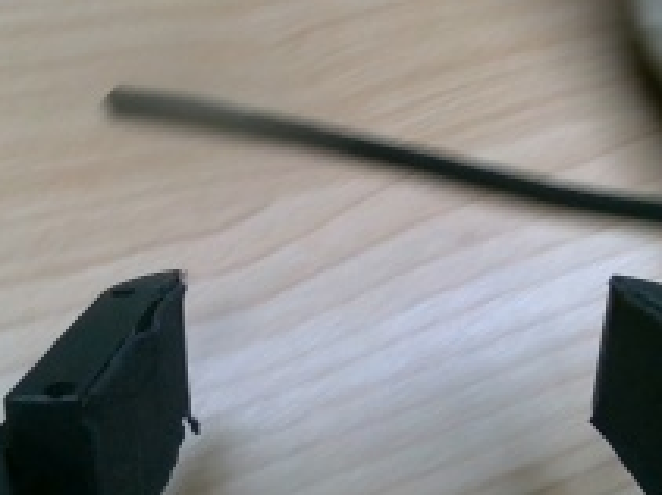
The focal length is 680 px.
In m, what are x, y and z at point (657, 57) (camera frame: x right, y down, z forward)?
(0.079, -0.046, 0.166)

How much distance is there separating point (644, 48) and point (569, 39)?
18 mm

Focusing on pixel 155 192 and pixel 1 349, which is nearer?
pixel 1 349

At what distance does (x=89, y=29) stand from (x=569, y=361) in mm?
135

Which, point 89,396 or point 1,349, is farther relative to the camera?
point 1,349

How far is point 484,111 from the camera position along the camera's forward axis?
15.9 centimetres

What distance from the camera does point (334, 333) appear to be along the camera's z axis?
0.124 meters

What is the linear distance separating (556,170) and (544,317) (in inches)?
1.49

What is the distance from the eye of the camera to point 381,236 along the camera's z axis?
13.7cm

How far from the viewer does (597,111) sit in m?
0.160

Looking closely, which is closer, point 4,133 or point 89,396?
point 89,396

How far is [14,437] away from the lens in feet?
0.213

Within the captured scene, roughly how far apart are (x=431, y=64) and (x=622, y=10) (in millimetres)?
58

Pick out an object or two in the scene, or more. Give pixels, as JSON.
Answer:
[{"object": "thin black cord", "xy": [415, 155]}]

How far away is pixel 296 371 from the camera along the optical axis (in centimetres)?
11.9

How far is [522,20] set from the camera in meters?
0.178

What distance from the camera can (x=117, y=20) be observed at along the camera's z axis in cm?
17.2

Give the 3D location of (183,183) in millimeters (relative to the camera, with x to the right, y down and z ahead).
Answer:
(-31, -13, 142)
